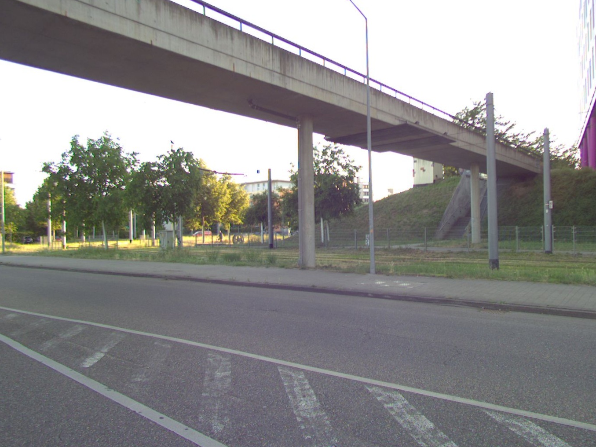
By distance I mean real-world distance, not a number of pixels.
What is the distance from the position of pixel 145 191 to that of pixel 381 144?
12.7m

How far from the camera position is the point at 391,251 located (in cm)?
2693

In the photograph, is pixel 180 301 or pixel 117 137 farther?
pixel 117 137

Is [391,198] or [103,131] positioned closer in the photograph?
[103,131]

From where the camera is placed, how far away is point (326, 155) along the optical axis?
3420cm

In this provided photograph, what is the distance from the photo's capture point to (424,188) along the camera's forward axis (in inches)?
1786

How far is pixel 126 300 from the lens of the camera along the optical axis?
1032 centimetres

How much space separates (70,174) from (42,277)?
14376mm

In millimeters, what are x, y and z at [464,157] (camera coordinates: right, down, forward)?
(10917, -4174, 28302)

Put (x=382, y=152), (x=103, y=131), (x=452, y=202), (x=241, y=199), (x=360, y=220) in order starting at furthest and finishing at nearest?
(x=241, y=199) → (x=360, y=220) → (x=452, y=202) → (x=103, y=131) → (x=382, y=152)

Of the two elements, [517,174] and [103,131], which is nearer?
[103,131]

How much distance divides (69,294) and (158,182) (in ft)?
45.5

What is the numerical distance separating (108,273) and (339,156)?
20.7m

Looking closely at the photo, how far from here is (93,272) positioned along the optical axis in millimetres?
17894

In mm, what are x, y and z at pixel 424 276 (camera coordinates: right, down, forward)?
(3845, 1567, 13143)

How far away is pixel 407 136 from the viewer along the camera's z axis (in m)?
21.5

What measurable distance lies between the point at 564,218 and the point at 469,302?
27280mm

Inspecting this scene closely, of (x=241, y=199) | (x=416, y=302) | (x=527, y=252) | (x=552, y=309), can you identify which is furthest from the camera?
(x=241, y=199)

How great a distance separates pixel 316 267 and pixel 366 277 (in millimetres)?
4314

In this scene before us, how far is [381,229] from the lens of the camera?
40.7m

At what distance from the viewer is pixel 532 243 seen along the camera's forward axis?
98.2 ft

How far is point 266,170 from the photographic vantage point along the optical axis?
32195 millimetres

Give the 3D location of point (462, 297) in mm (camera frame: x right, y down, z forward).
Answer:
(3589, 1572, 9445)
